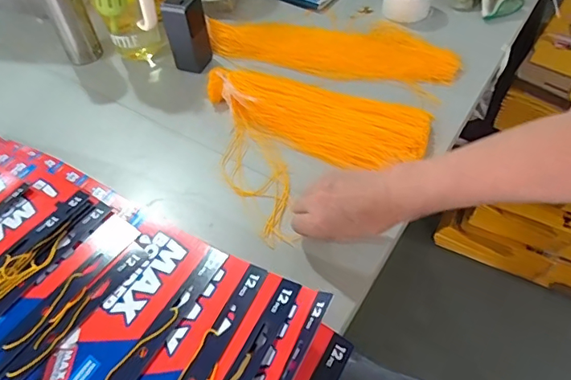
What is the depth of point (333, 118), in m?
0.659
